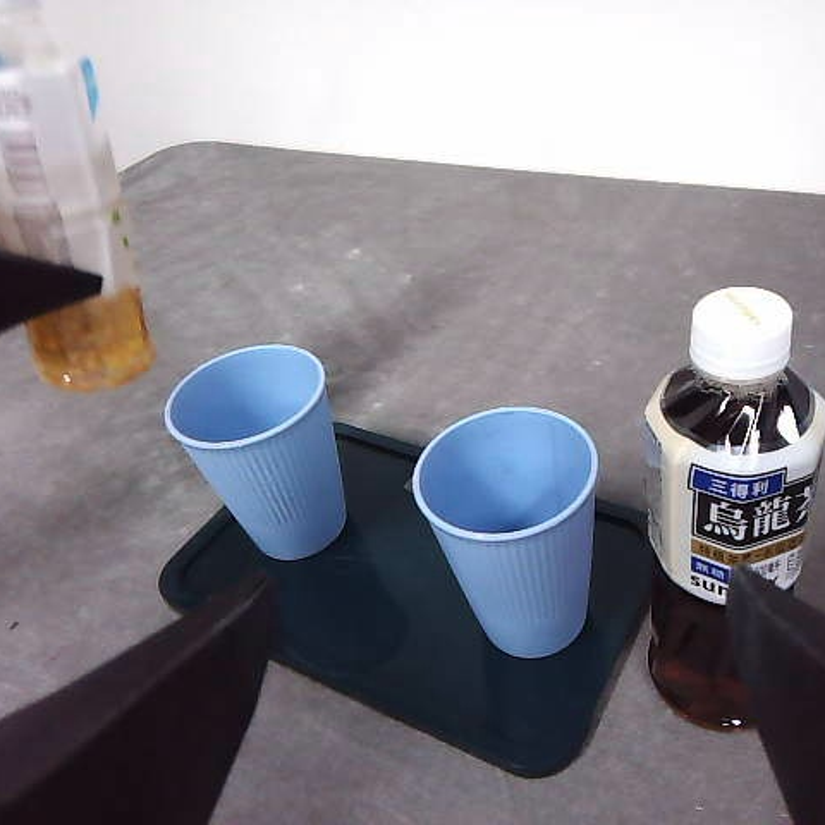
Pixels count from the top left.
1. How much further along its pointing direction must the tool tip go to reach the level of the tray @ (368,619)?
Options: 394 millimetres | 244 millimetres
244 millimetres
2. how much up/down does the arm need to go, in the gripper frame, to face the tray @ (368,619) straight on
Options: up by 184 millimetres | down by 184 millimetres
down by 184 millimetres
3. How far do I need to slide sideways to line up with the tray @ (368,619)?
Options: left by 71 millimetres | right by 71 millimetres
left by 71 millimetres
